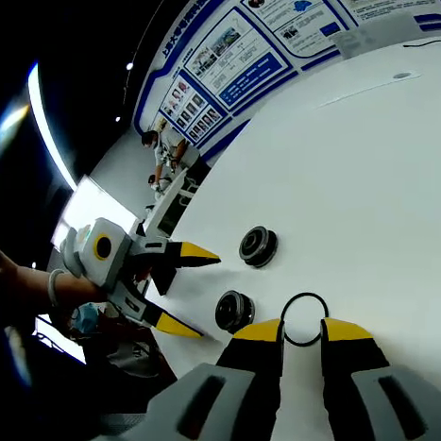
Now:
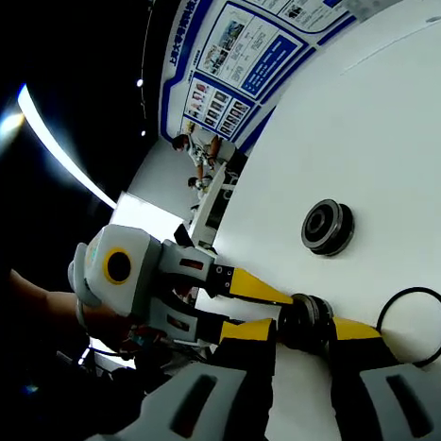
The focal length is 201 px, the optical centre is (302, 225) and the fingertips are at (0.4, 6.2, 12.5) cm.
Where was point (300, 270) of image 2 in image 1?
[235, 274]
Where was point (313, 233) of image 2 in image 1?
[246, 249]
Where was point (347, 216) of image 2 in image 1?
[271, 240]
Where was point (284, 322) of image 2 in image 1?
[220, 309]
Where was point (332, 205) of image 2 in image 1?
[263, 231]
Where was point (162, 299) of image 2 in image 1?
[125, 284]
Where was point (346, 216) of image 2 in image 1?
[271, 240]
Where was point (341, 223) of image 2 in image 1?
[266, 244]
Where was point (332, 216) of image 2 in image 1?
[261, 239]
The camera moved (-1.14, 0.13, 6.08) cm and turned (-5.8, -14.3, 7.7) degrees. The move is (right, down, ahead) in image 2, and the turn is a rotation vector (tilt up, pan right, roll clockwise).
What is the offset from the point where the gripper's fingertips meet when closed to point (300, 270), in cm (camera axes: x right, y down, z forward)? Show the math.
In image 1: (235, 274)
Lens distortion: too large to triangulate
Estimated depth ≈ 17.7 cm
Right of the camera = (x - centre x) × depth / focal length = (300 - 302) × 17.7 / 201 = -0.2 cm
Down from the camera = (y - centre y) × depth / focal length = (270 - 225) × 17.7 / 201 = 4.0 cm
Offset = (right, down, depth) - fingertips = (-0.2, 4.0, 17.7) - (0.4, 6.2, 12.5) = (-0.6, -2.2, 5.2) cm
Between the fingers? no
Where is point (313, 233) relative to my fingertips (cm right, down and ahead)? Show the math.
In image 1: (246, 249)
Lens distortion: too large to triangulate
Estimated depth ≈ 14.9 cm
Right of the camera = (x - centre x) × depth / focal length = (313 - 302) × 14.9 / 201 = 0.8 cm
Down from the camera = (y - centre y) × depth / focal length = (233 - 225) × 14.9 / 201 = 0.6 cm
Offset = (right, down, depth) - fingertips = (0.8, 0.6, 14.9) - (0.4, 6.2, 12.5) = (0.4, -5.6, 2.4) cm
Between the fingers? no
